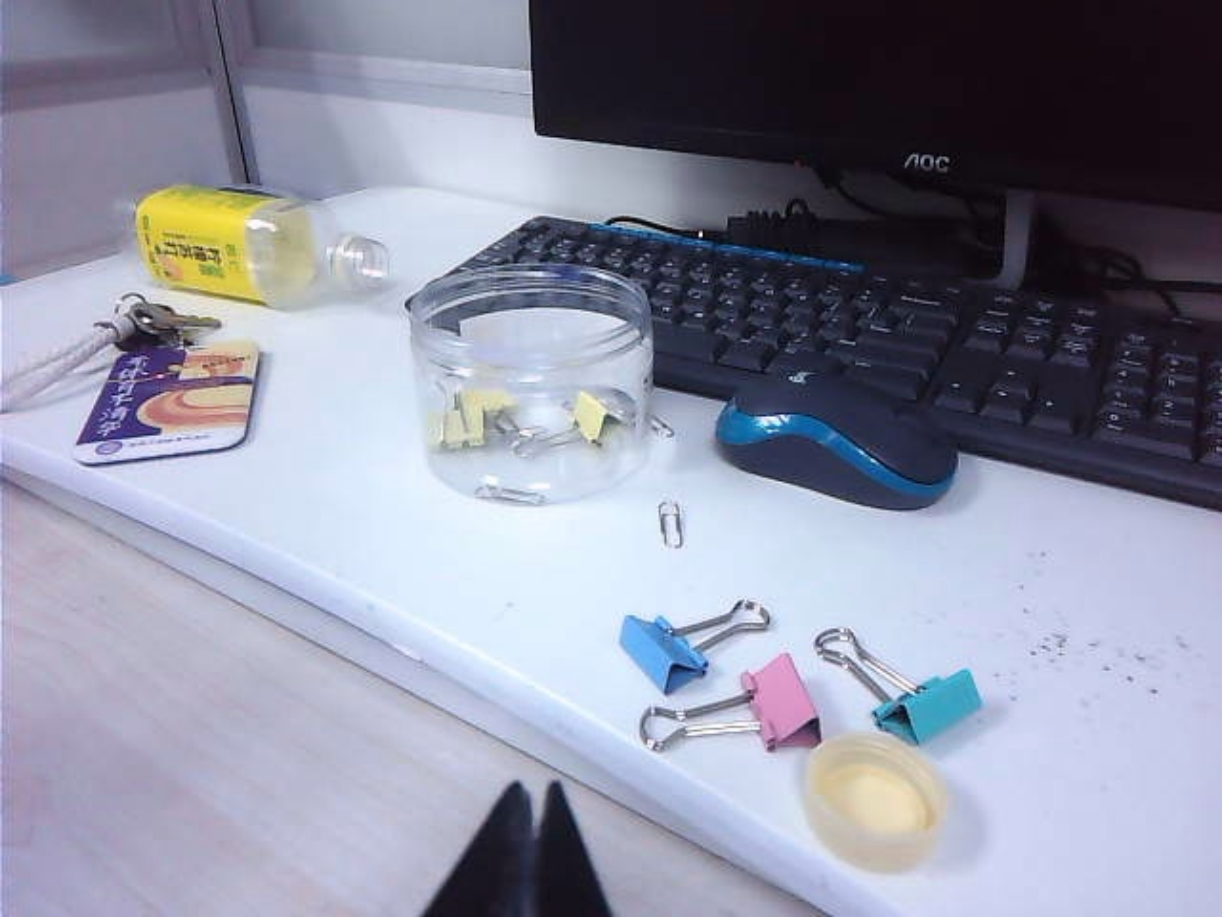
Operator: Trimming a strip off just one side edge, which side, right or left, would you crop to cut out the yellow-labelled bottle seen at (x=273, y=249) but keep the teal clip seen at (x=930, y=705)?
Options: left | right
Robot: left
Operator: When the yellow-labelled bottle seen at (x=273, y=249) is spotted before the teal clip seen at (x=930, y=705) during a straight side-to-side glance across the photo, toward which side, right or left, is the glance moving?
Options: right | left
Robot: right
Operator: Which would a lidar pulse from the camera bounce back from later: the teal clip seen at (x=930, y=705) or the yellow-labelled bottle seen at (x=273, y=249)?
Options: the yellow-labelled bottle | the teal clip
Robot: the yellow-labelled bottle
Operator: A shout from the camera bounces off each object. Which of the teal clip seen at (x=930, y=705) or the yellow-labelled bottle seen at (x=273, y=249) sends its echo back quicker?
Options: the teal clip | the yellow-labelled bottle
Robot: the teal clip
